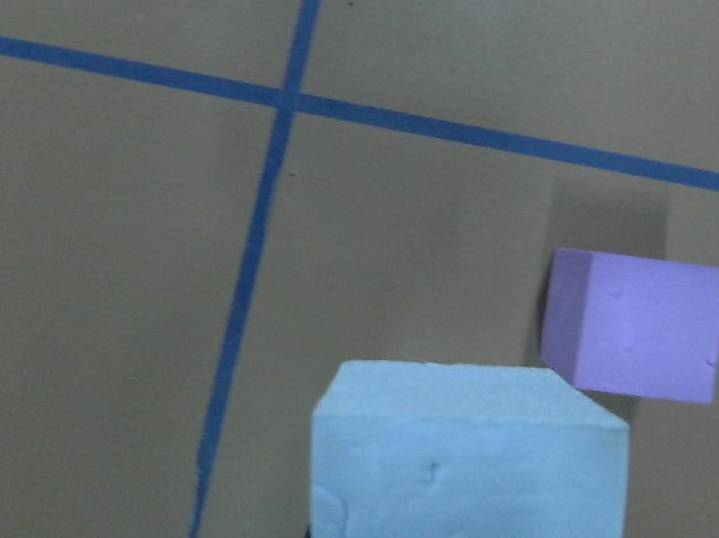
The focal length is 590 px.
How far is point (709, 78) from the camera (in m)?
0.32
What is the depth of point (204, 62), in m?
0.31
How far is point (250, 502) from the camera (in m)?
0.31
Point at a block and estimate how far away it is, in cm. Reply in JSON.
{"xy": [428, 451], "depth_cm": 12.0}
